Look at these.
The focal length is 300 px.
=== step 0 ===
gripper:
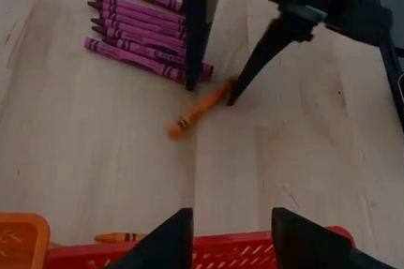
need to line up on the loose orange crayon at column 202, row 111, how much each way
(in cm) 1.7cm to the left, then 1.8cm up
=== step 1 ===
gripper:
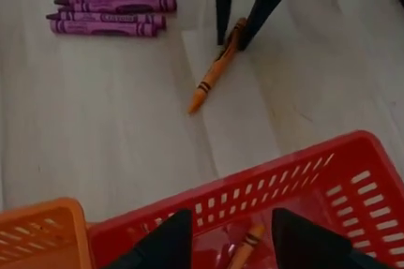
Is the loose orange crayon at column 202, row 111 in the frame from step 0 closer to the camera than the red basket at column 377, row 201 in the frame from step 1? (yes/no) No
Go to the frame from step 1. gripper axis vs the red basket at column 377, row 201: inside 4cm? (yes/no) No
